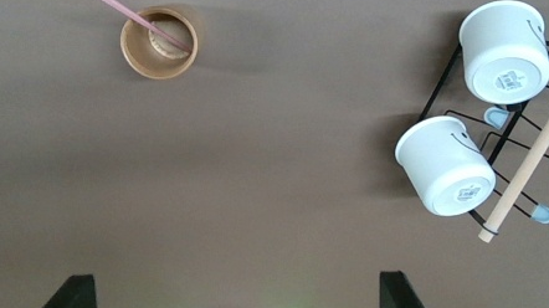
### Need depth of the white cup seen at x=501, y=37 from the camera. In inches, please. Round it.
Estimated at 20 in.

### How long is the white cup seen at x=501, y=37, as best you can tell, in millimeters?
Probably 120 mm.

